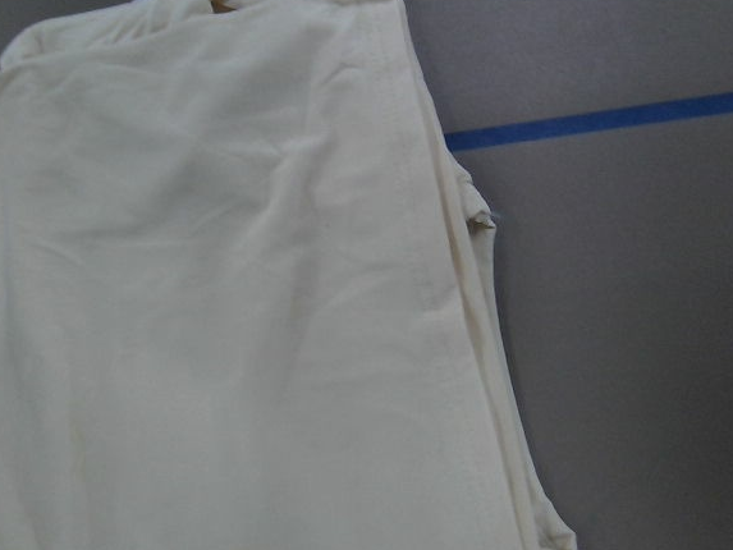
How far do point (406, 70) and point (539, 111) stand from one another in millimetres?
71

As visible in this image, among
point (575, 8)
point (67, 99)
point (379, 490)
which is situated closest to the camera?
point (379, 490)

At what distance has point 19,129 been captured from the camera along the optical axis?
33.5 centimetres

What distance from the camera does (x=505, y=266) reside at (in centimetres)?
29.9

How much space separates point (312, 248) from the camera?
306mm

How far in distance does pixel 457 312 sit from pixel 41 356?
221mm

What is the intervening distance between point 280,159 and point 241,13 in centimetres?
9.0

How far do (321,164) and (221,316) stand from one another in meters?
0.095

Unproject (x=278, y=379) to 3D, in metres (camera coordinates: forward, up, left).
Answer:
(0.299, -0.053, 0.045)

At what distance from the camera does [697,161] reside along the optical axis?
0.961 feet

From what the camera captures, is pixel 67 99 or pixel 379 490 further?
pixel 67 99

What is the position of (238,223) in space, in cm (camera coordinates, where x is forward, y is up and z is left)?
(31.1, 2.7, 6.7)

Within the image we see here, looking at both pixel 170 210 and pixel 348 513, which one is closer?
pixel 348 513

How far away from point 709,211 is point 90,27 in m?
0.347

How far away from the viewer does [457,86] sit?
0.311 meters

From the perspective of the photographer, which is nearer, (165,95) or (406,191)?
(406,191)

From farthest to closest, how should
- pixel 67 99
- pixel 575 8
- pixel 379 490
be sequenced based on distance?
1. pixel 67 99
2. pixel 575 8
3. pixel 379 490

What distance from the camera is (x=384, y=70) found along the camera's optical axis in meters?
0.308

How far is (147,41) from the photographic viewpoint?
0.334 m

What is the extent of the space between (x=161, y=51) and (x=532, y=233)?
227mm

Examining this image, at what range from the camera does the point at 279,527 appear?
29.1 cm

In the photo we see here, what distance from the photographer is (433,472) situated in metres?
0.286

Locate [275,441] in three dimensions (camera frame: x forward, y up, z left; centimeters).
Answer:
(29.6, -8.4, 4.6)
